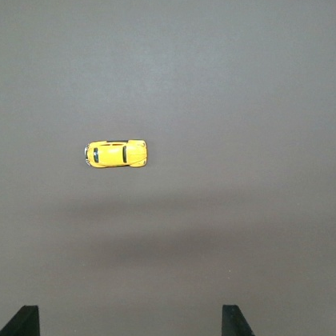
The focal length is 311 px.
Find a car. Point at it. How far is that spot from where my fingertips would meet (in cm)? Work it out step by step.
Where the fingertips would meet: pixel (131, 310), depth ≈ 16.4 cm
Car: pixel (115, 153), depth ≈ 53.6 cm
Forward = object depth − fingertip depth = 53.6 − 16.4 = 37.2 cm
Right of the fingertips ≈ -5.1 cm
Down from the fingertips ≈ -13.0 cm
Distance = √(forward² + right² + down²) = √(37.2² + (-5.1)² + (-13.0)²) = 39.7 cm
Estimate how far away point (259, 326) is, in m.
0.644
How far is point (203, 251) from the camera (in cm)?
60.8
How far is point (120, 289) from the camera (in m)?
0.627
